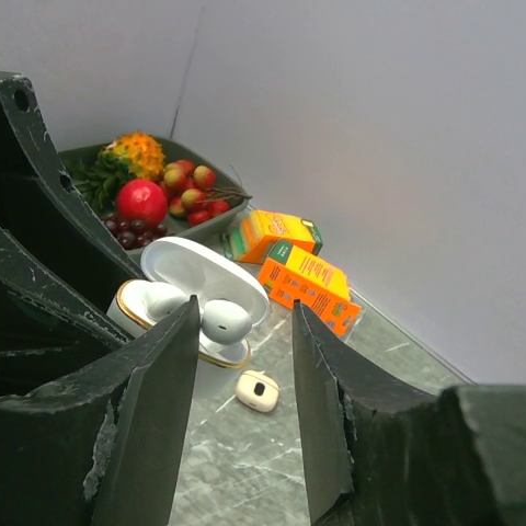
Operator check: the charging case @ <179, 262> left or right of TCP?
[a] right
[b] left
b
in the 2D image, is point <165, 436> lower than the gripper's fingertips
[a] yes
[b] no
a
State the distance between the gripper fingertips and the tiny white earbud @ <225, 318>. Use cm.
0.7 cm
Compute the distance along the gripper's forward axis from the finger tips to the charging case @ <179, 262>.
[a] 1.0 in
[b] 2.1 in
a
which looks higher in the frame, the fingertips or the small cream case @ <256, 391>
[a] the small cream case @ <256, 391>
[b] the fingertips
b
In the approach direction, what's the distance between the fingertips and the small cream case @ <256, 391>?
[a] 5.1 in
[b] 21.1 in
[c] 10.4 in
a
